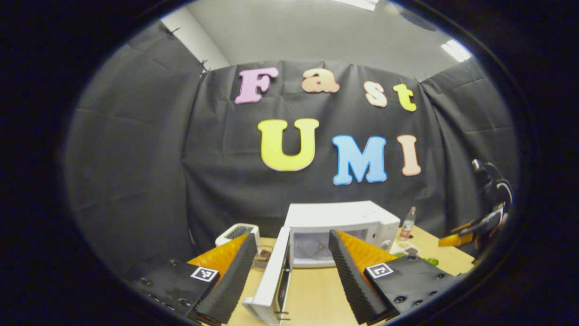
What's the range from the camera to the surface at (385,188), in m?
Looks like 0.826 metres.

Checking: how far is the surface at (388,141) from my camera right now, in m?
Around 0.847 metres.

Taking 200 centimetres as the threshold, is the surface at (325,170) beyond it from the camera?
No.

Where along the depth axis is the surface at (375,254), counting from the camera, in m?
About 0.083 metres.

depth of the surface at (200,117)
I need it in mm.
Around 881 millimetres.

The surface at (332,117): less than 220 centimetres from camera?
Yes.

